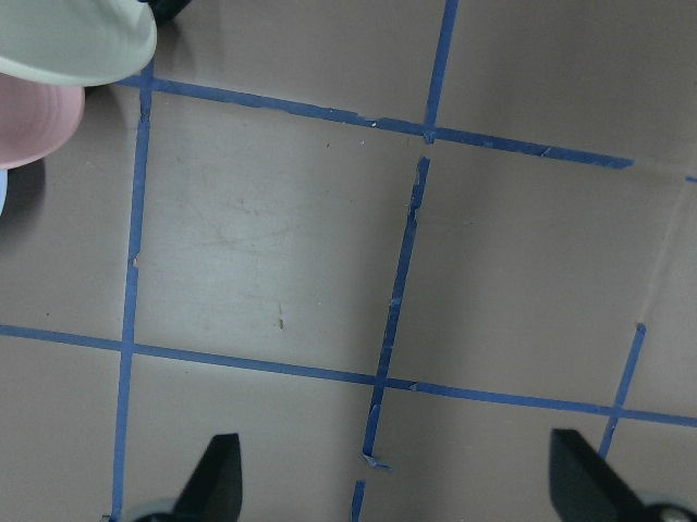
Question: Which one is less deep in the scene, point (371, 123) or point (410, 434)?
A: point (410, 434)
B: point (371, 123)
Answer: B

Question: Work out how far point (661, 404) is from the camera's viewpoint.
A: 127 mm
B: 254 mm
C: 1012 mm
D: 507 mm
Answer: D

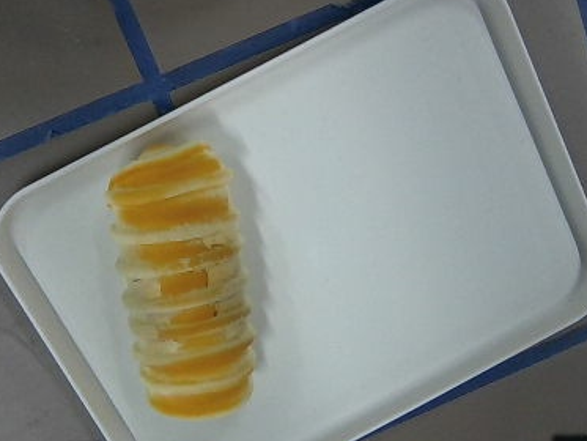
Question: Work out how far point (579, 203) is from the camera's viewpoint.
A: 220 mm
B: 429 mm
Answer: B

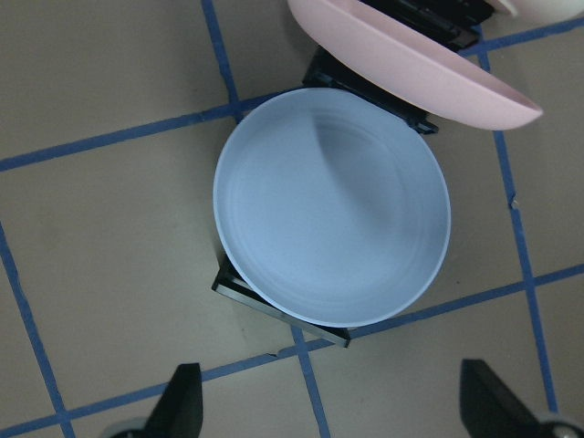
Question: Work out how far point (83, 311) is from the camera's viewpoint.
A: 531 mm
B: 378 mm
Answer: B

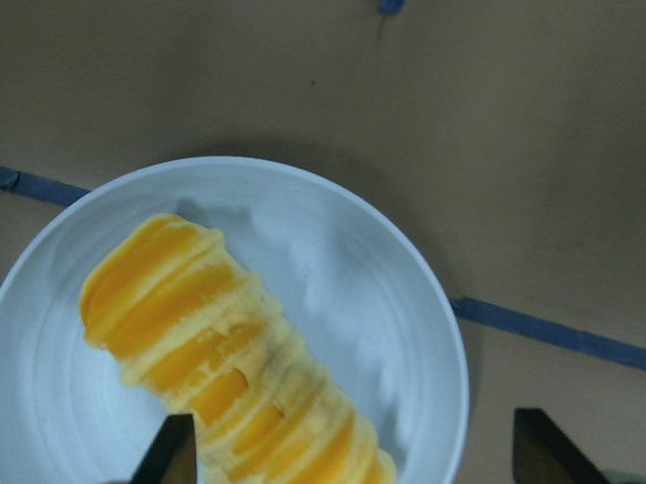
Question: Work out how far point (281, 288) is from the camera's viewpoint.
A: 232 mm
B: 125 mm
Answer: A

